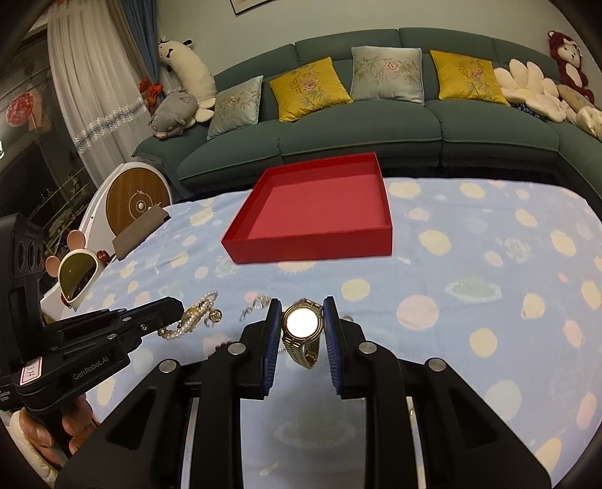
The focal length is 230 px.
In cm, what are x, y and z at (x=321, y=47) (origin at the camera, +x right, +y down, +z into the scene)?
(13.2, -128.0, 110.1)

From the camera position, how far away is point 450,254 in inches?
10.18

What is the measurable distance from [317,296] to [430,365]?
0.216 metres

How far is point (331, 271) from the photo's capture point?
299mm

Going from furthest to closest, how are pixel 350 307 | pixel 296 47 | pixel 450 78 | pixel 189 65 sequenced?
pixel 189 65, pixel 296 47, pixel 450 78, pixel 350 307

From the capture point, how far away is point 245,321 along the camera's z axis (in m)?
0.275

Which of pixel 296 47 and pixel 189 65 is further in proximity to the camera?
pixel 189 65

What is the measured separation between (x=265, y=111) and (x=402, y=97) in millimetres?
845

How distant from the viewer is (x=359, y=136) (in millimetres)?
837

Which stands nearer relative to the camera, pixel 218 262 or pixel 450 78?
pixel 218 262

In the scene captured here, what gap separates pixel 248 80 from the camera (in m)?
1.252

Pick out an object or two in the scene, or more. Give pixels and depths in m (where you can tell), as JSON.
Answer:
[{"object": "pearl bracelet", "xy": [193, 316]}, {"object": "empty red box", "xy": [312, 248], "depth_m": 0.303}, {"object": "gold watch", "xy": [301, 322], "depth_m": 0.121}]

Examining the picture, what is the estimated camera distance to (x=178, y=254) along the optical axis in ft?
1.421

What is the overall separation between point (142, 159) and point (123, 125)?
0.389 metres

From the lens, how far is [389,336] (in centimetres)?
21.1

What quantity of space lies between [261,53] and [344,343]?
6.299 ft

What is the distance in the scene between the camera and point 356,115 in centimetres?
89.8

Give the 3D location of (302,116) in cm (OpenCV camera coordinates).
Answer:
(0.8, -69.7, 113.1)
